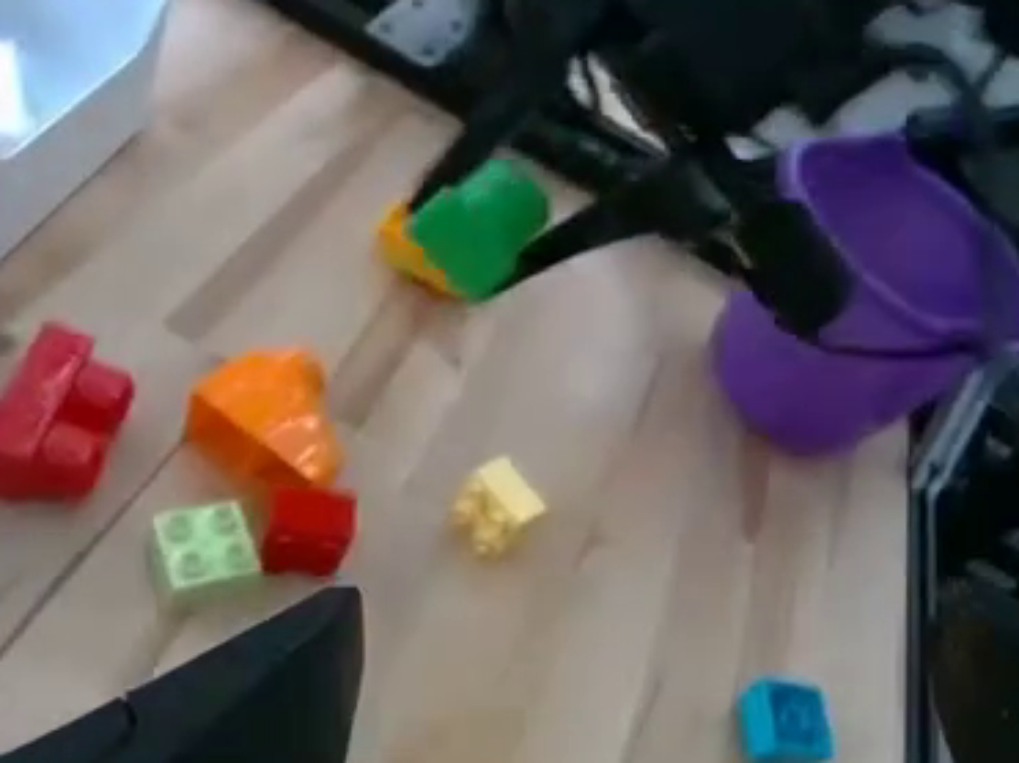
**After a 90-degree clockwise rotation of the image, is the blue block located at (784,717) positioned above or below the orange block located at (259,429)?
a. above
b. below**
b

**Which is nearer the left edge of the frame, the red block located at (56,415) or the green block located at (479,220)?
a. the green block
b. the red block**
b

**Would choosing the orange block located at (259,429) be an error if the request was for whichever of the orange block located at (259,429) and the blue block located at (784,717) is further left in the image?
a. no
b. yes**
a

**A tray lid slides in from the camera's right side. Which is hidden first: the green block located at (479,220) or the red block located at (56,415)?
a. the red block
b. the green block**
b

